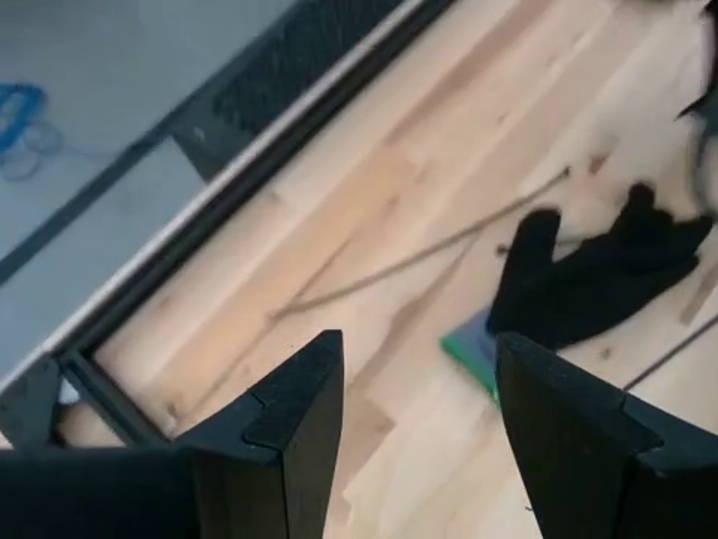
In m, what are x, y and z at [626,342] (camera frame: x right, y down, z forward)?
(0.210, 0.057, 0.369)

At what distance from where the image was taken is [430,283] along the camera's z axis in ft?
1.323

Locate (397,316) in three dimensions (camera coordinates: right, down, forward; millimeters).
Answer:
(32, 38, 396)

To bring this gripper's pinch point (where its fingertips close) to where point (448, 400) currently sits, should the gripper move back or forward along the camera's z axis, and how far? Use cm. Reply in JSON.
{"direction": "forward", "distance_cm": 25.9}

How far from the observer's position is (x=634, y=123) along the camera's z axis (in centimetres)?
43.9

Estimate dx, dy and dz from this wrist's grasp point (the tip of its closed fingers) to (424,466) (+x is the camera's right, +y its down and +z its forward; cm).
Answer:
(3.3, 12.4, 24.4)

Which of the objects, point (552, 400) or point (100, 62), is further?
point (100, 62)

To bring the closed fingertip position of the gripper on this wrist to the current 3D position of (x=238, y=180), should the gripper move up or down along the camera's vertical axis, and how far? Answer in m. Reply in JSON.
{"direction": "up", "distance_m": 0.101}

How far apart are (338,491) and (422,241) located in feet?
0.686

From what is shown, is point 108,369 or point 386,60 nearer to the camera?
point 108,369

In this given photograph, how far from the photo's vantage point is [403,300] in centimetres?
40.0

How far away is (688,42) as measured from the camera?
46.6 centimetres

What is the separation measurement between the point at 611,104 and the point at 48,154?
65.83 inches

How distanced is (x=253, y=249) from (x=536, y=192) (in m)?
0.255

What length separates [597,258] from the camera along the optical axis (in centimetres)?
38.1

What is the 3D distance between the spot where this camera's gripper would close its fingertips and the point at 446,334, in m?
0.279

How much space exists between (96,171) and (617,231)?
155.7cm

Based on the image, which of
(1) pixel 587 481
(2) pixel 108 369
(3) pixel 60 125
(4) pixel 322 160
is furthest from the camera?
(3) pixel 60 125

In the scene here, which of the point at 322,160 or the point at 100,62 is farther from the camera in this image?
the point at 100,62

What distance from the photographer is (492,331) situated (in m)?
0.364

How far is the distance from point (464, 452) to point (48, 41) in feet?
6.750

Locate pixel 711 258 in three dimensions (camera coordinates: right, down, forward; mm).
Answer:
(292, -9, 386)

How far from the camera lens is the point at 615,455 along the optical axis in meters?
0.061

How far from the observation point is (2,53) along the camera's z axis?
1.758 m

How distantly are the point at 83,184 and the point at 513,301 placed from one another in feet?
5.008

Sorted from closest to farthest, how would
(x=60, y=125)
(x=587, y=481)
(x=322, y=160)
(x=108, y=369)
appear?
(x=587, y=481) < (x=108, y=369) < (x=322, y=160) < (x=60, y=125)

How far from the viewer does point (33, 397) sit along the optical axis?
379mm
